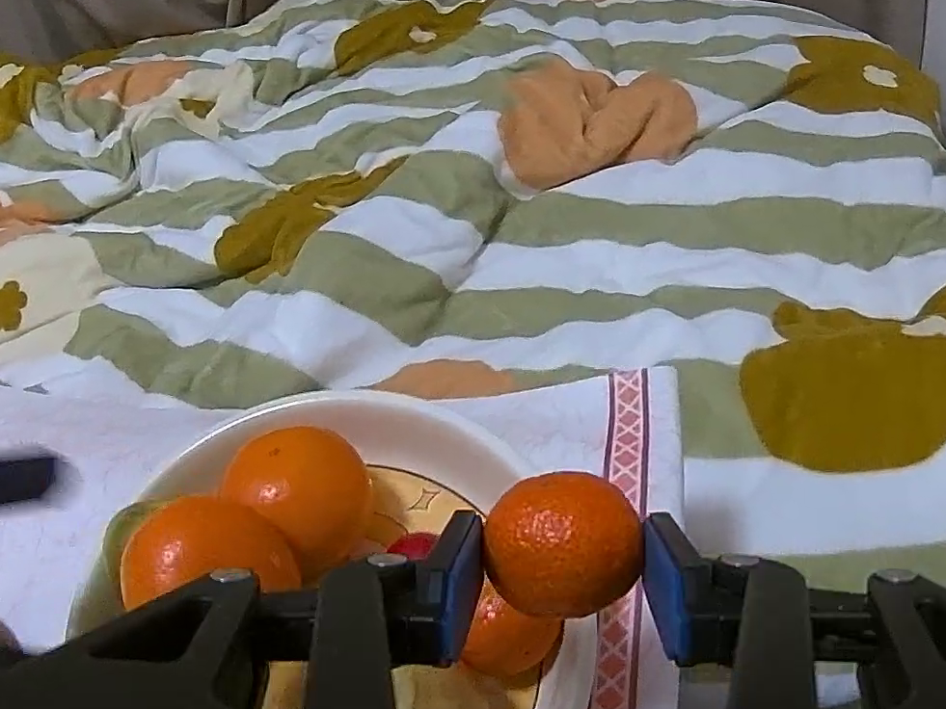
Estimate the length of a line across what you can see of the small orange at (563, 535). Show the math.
Physical size ≈ 2.9 cm
Edges: (563, 472), (563, 617)
Apparent size = 617 - 472 = 145 px
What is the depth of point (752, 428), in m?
0.43
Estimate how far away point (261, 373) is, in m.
0.54
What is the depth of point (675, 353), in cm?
49.7
